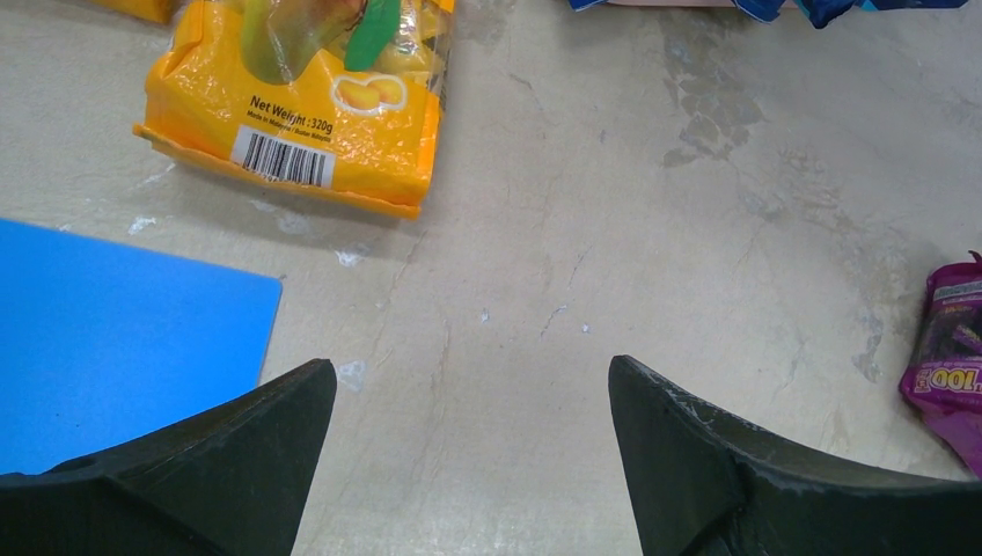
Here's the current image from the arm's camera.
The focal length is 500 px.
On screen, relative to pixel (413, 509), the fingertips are higher.
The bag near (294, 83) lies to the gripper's left.
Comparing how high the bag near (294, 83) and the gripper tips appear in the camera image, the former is higher.
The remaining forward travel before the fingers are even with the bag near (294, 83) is 13.6 cm.
